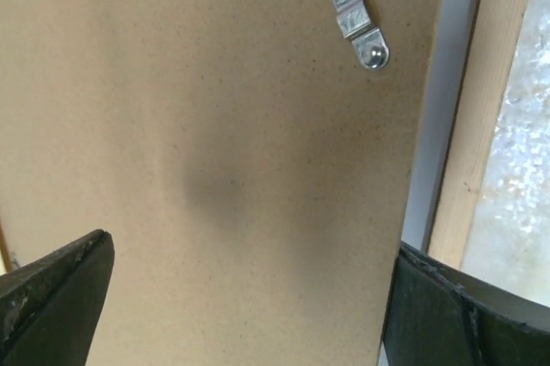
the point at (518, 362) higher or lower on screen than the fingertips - Lower.
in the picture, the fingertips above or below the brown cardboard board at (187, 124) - Below.
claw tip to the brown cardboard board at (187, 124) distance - 4.8 cm.
